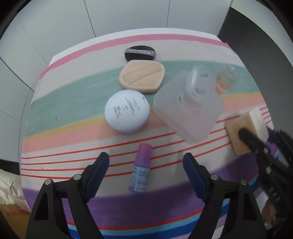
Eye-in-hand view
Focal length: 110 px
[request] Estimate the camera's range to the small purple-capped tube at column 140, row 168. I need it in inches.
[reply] 4.4
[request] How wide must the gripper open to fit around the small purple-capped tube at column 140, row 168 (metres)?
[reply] 0.018
